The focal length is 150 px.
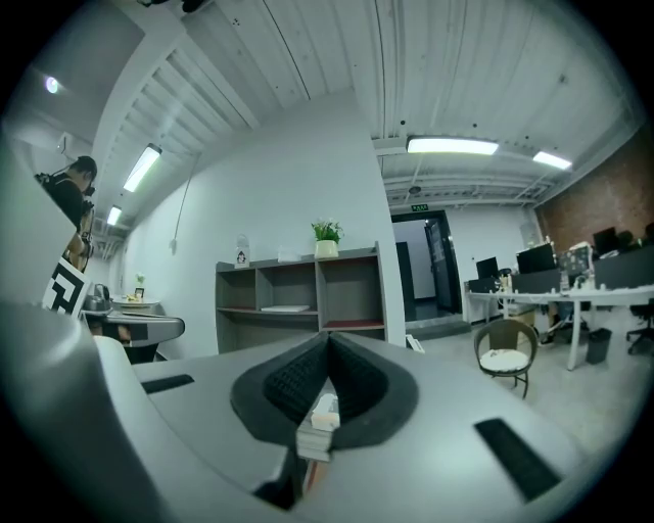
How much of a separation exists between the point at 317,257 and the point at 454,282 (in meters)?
3.461

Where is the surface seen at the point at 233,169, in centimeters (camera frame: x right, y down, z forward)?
(-83.5, -78.4, 110.8)

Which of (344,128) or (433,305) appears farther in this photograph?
(433,305)

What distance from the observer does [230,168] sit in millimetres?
1126

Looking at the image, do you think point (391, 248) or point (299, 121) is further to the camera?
point (299, 121)

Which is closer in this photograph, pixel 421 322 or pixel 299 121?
pixel 299 121

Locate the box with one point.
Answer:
(323, 412)

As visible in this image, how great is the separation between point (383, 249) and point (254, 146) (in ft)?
4.458

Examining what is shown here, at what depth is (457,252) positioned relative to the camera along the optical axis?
2.699m

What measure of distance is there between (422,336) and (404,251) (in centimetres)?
193.6

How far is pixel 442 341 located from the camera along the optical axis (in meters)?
2.119

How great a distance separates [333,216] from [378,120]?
1523mm

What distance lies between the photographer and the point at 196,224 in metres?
1.115

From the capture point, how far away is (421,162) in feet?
6.143

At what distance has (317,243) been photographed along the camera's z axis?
645 mm

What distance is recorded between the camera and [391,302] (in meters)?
0.632

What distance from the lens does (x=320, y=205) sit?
804mm

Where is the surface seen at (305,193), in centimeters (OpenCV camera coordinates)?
(-14.0, -37.6, 84.4)
